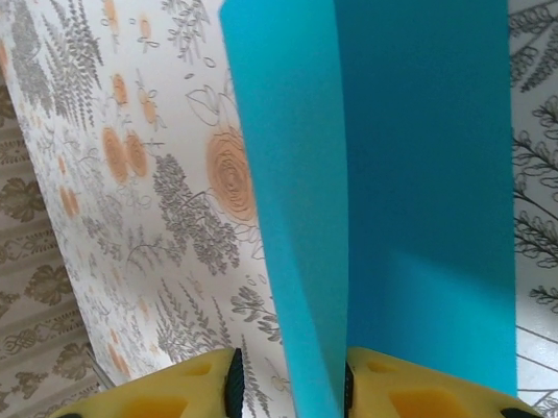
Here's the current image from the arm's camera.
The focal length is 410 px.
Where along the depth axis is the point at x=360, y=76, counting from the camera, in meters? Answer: 0.104 meters
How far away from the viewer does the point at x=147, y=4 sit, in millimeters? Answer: 189 millimeters
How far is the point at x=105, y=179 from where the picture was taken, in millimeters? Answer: 318 millimeters
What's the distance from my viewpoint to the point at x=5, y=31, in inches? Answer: 17.6 inches
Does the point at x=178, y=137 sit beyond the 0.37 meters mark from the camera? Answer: No
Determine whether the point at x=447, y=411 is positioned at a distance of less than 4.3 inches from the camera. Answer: Yes
